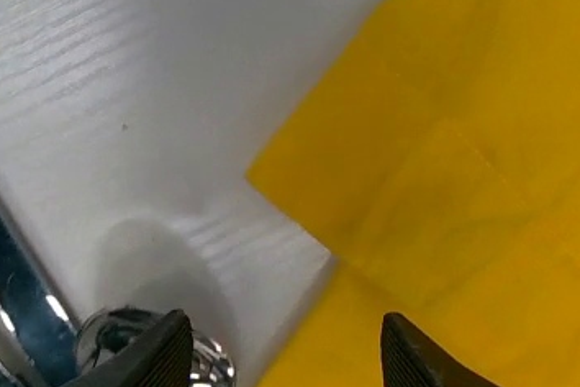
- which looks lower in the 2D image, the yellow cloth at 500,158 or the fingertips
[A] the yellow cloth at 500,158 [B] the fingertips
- [B] the fingertips
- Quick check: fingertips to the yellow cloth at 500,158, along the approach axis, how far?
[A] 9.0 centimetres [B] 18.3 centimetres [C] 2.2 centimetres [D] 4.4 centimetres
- [D] 4.4 centimetres
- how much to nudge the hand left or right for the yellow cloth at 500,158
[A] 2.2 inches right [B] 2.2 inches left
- [A] 2.2 inches right
